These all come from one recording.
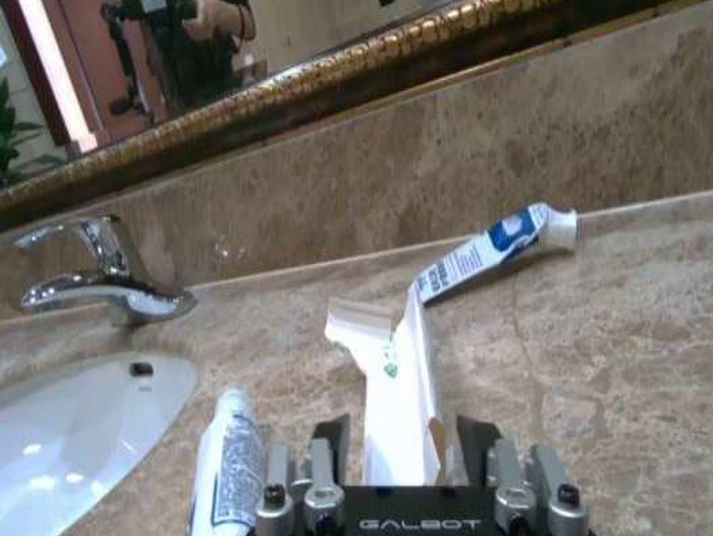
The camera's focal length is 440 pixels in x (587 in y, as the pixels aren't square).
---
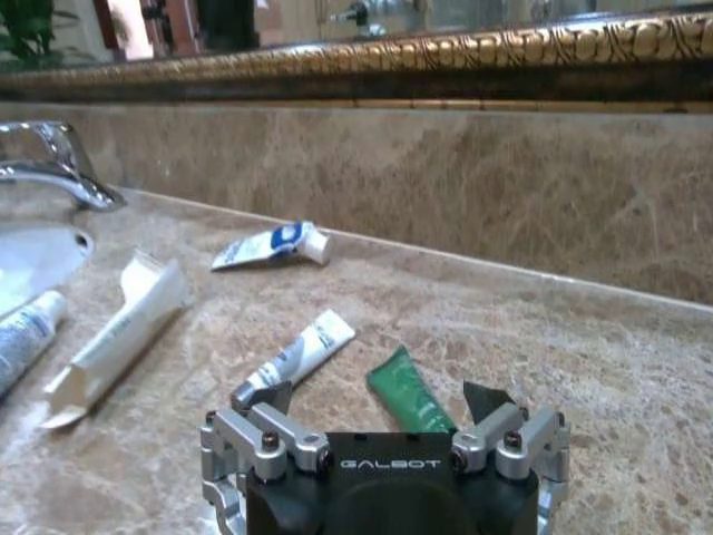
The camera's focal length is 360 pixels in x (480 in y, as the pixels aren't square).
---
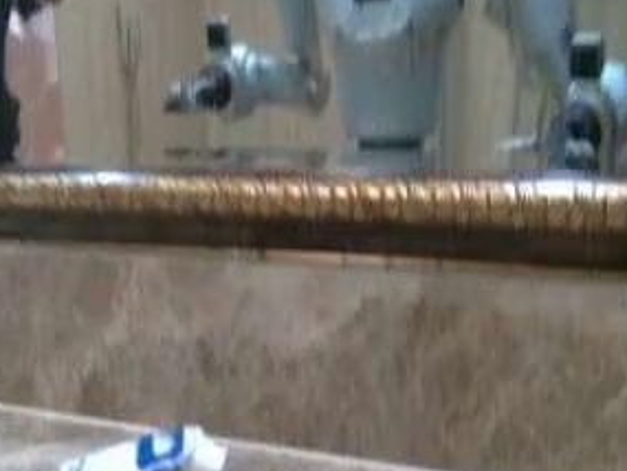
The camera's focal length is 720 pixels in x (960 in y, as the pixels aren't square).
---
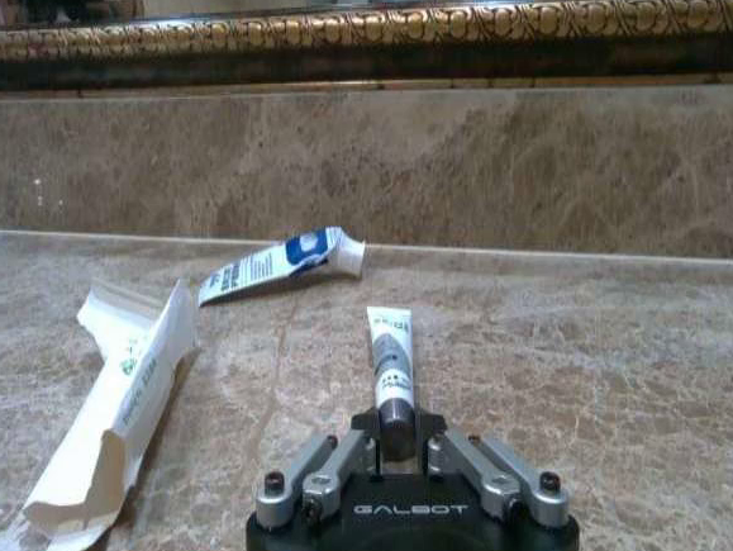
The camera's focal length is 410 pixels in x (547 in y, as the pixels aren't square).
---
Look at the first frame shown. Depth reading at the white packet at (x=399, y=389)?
Close to 0.257m.
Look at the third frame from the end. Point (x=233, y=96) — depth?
Close to 0.516m.
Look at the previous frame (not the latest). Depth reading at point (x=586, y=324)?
0.515m from the camera.
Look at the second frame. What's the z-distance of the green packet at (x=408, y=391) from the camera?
Maybe 0.257m.
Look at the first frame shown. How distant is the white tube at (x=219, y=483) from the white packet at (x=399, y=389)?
I get 0.104m.
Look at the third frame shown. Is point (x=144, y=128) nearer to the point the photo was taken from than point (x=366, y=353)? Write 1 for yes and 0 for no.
0
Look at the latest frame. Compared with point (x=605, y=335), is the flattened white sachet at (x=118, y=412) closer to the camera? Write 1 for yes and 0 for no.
1
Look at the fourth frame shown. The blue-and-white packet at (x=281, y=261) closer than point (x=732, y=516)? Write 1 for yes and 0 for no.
0
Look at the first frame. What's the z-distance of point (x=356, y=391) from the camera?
Close to 0.314m.
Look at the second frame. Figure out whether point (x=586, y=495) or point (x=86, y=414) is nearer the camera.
Point (x=586, y=495) is nearer the lens.
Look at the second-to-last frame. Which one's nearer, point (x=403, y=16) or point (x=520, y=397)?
The closer one is point (x=520, y=397).
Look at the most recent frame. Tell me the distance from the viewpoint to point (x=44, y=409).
About 0.260m from the camera.
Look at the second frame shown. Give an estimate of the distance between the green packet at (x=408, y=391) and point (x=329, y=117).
approx 0.293m
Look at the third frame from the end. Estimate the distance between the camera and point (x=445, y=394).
Looks like 0.273m.
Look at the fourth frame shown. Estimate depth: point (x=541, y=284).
About 0.370m from the camera.
